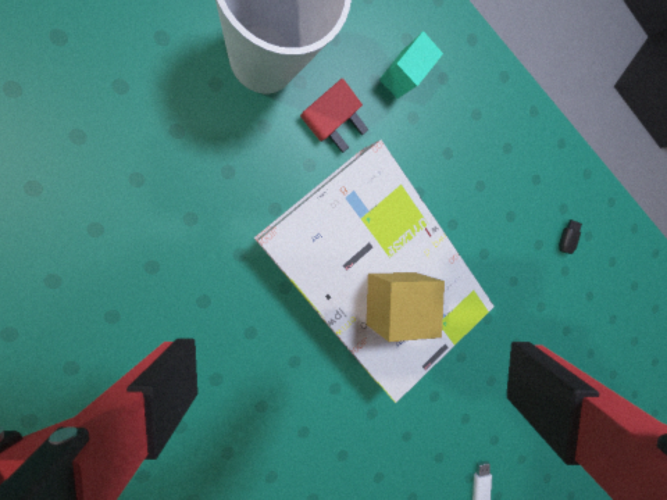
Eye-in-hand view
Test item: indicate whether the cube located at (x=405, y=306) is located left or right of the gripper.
right

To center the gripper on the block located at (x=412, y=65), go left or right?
right

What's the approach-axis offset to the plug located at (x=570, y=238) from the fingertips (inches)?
9.2

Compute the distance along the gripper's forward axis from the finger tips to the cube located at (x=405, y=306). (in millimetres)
112

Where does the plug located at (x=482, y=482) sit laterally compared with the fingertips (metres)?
0.147 right

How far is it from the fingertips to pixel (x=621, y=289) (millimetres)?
412

